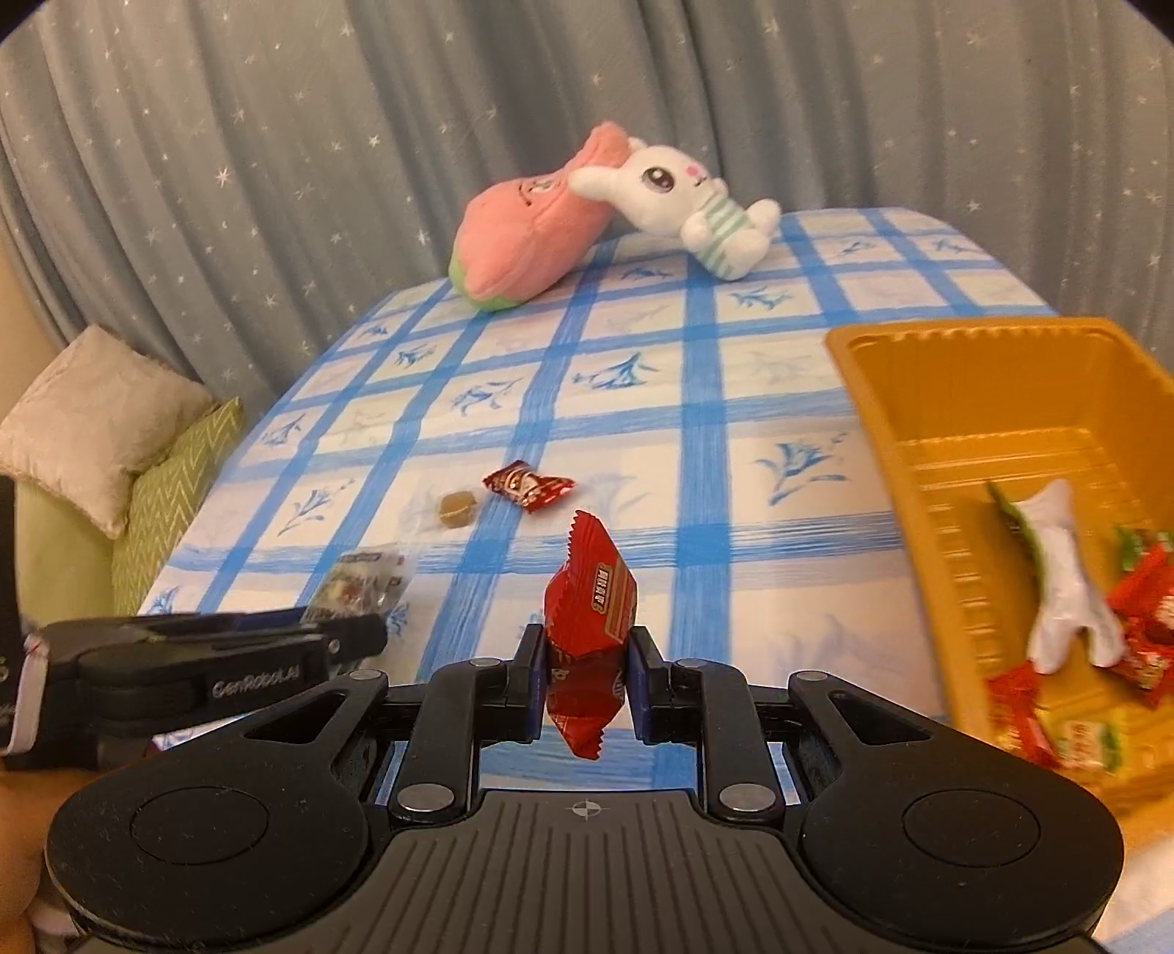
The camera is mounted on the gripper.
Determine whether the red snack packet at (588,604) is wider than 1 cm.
Yes
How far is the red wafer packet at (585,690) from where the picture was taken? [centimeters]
12.8 cm
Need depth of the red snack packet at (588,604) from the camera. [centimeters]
12.8 cm
